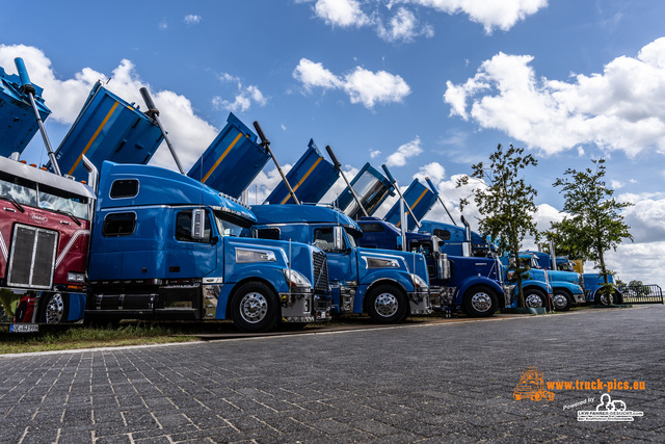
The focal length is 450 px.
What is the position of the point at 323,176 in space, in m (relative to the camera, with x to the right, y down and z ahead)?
(-0.29, -1.51, 14.98)

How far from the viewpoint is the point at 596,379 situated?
3271 mm

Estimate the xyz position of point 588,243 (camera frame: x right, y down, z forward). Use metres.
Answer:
(11.92, 1.02, 21.03)

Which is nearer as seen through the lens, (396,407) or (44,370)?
(396,407)

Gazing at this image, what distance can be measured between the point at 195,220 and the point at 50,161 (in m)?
4.10

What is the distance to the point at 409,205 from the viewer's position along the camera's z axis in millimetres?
19031

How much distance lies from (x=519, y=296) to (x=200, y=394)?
1483 centimetres

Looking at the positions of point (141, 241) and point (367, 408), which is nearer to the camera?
point (367, 408)

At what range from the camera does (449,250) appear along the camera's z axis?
1662 cm

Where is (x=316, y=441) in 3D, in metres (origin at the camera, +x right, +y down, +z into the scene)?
(-0.07, 1.01, 2.07)

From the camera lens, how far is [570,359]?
427cm

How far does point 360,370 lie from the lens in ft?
13.1

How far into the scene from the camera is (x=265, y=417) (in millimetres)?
2486

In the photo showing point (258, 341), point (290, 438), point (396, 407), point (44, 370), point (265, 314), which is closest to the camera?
point (290, 438)

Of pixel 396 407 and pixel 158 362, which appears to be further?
pixel 158 362

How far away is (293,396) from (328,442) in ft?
3.17

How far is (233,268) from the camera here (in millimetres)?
9023

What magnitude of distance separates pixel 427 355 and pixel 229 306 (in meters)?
5.16

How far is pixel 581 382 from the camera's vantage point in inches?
125

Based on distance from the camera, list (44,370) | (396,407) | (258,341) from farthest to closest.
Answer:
(258,341) > (44,370) > (396,407)

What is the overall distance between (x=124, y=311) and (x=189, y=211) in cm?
238

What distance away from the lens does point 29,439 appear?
223 centimetres

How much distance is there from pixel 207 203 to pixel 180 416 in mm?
7012
